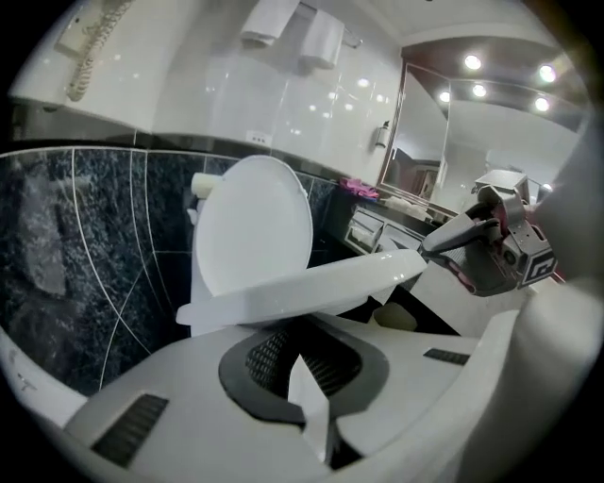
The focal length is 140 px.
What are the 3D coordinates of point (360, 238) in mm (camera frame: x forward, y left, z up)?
(567, -259, 6)

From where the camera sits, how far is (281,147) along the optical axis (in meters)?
0.52

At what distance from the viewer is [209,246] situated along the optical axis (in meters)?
0.34

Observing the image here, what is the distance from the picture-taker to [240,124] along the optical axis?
41.6 cm

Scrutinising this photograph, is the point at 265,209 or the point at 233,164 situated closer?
the point at 265,209

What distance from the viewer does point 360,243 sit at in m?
0.57

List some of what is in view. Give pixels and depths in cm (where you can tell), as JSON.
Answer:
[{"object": "half-lifted toilet seat", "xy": [310, 289]}, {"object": "lid", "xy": [254, 226], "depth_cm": 40.2}]

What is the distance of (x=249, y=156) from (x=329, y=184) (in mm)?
410

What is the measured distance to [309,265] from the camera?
0.90m

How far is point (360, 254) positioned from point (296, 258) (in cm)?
28.2

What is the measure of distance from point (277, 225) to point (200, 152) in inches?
15.61

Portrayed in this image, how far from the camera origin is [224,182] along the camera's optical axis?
1.065ft

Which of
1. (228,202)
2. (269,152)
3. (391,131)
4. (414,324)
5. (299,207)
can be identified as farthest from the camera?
(391,131)

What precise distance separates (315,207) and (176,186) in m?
0.63

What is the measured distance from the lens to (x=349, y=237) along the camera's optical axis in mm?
625

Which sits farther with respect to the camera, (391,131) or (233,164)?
(391,131)

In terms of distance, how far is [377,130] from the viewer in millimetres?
653

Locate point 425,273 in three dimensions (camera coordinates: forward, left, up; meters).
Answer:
(0.348, -0.389, -0.104)
